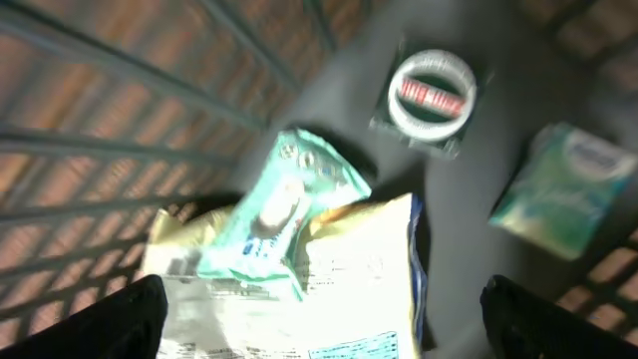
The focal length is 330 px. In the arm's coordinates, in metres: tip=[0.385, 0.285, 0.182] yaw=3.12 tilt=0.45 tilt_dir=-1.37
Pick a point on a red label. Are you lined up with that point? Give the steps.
Red label: pixel (431, 92)
Going straight down, the gripper lands at: (339, 225)
Offset right in the image ≈ 0.061 m
Offset up in the image ≈ 0.091 m
Image right, in the arm's axes = (cos(yaw), sin(yaw)) = (cos(3.12), sin(3.12)) = (-1.000, 0.022)
Image up, in the arm's axes = (-sin(yaw), cos(yaw)) = (-0.022, -1.000)
Move = offset right * image right + offset up * image up = 0.061 * (-1.000, 0.022) + 0.091 * (-0.022, -1.000) = (-0.063, -0.090) m
Target = tip + move = (0.385, 0.285) + (-0.063, -0.090) = (0.322, 0.195) m
Distance to move = sqrt((-0.063)^2 + (-0.090)^2) = 0.110 m
Lined up (within 0.02 m)? 0.110 >= 0.02, so no
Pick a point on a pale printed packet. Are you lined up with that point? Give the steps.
Pale printed packet: pixel (349, 269)
Going straight down, the gripper lands at: (339, 225)
Offset right in the image ≈ 0.008 m
Offset up in the image ≈ -0.028 m
Image right, in the arm's axes = (cos(yaw), sin(yaw)) = (cos(3.12), sin(3.12)) = (-1.000, 0.022)
Image up, in the arm's axes = (-sin(yaw), cos(yaw)) = (-0.022, -1.000)
Move = offset right * image right + offset up * image up = 0.008 * (-1.000, 0.022) + (-0.028) * (-0.022, -1.000) = (-0.007, 0.028) m
Target = tip + move = (0.385, 0.285) + (-0.007, 0.028) = (0.378, 0.313) m
Distance to move = sqrt((-0.007)^2 + 0.028^2) = 0.029 m
Lined up (within 0.02 m)? 0.029 >= 0.02, so no
